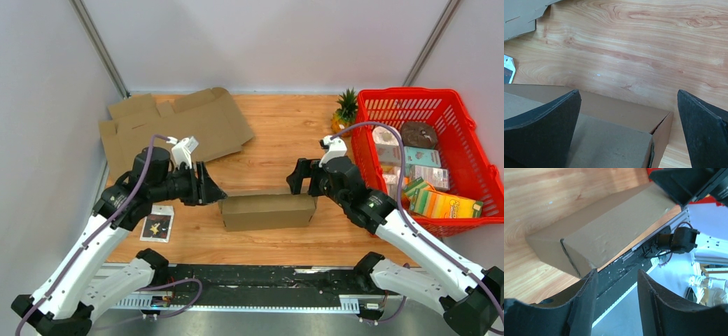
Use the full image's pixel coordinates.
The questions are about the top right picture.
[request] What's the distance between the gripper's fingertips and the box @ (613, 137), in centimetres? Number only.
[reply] 3.7
